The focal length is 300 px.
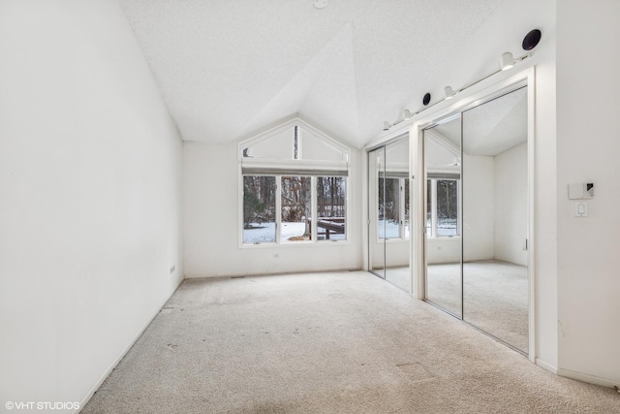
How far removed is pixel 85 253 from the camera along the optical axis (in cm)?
201

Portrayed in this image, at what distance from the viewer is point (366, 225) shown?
5914 millimetres

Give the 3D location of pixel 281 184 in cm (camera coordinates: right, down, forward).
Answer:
(-54, -42, 578)

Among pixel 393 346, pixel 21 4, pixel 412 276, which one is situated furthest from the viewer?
pixel 412 276

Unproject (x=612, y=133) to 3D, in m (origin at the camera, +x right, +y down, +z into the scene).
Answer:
(2.11, -0.51, 2.11)

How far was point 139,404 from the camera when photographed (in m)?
2.00

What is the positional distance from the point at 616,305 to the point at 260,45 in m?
3.77

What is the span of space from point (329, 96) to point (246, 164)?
1960 millimetres

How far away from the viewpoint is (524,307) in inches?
115

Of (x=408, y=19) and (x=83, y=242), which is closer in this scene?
(x=83, y=242)

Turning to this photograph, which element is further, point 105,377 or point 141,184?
point 141,184

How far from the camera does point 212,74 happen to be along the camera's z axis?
357cm

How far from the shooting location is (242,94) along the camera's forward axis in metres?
4.10

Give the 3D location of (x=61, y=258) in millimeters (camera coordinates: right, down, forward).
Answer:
(-1441, 298, 1757)

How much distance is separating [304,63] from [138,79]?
1.84m

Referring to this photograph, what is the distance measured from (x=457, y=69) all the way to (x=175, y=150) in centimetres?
406

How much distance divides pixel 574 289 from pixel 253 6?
350 cm

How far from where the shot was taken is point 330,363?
8.25 feet

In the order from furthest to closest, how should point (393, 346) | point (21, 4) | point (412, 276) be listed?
1. point (412, 276)
2. point (393, 346)
3. point (21, 4)

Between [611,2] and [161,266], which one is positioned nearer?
[611,2]

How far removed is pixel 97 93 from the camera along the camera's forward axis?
2.20 metres

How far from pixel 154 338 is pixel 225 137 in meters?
3.40

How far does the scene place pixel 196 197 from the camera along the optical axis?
17.6ft
